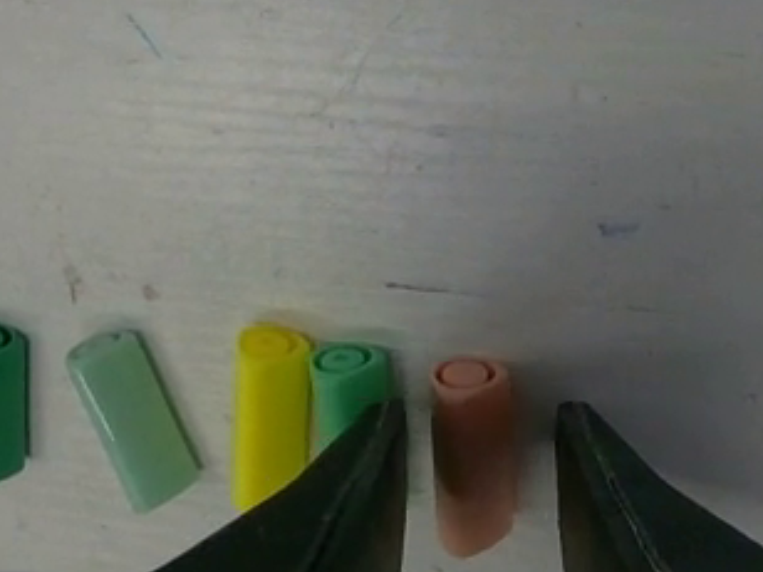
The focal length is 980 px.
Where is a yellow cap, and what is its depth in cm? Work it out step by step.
Pixel: (273, 355)
Opposite edges: (236, 416), (308, 418)
Span in the image = √((308 - 236)² + (418 - 416)²) = 72 px
Physical span ≈ 1.1 cm
Distance from the camera = focal length × physical span / span in the image = 980 × 1.1 / 72 = 15.0 cm
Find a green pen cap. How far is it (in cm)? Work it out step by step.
Pixel: (350, 372)
Opposite edges: (314, 398), (389, 393)
Span in the image = √((389 - 314)² + (398 - 393)²) = 75 px
Physical span ≈ 1.2 cm
Distance from the camera = focal length × physical span / span in the image = 980 × 1.2 / 75 = 15.7 cm
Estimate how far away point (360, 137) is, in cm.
14.1
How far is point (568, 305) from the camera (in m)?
0.144
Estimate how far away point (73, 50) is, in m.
0.148
